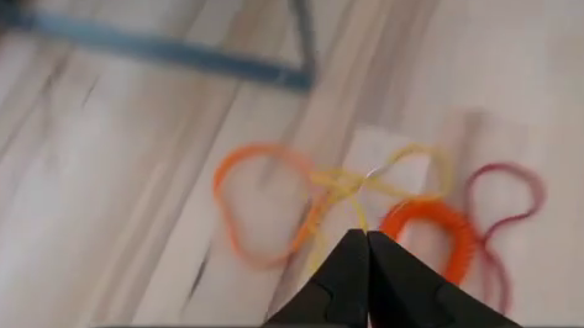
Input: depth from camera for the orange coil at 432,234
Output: About 7.2 in
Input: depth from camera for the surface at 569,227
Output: About 6.9 in
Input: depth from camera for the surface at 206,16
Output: About 10.2 in
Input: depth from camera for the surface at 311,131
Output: About 8.5 in
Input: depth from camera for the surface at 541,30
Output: About 8.6 in
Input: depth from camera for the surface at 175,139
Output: About 8.9 in
